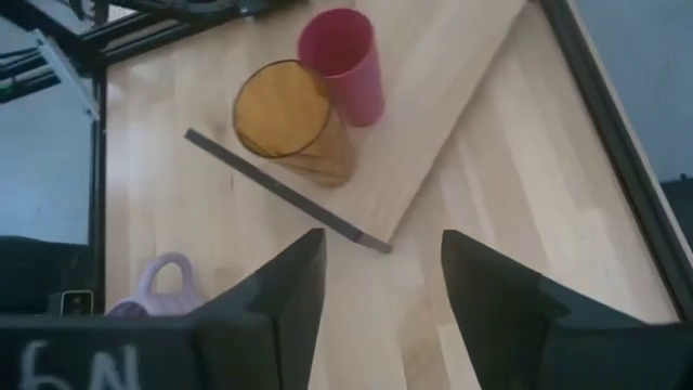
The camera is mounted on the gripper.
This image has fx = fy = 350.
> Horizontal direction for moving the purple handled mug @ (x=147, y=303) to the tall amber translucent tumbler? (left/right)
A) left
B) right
B
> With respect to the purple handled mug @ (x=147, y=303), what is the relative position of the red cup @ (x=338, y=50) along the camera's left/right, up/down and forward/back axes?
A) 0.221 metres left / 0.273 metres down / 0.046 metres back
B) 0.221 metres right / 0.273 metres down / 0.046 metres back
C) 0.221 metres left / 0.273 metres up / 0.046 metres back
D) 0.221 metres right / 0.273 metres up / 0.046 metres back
D
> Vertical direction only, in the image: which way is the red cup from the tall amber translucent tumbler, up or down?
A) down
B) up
B
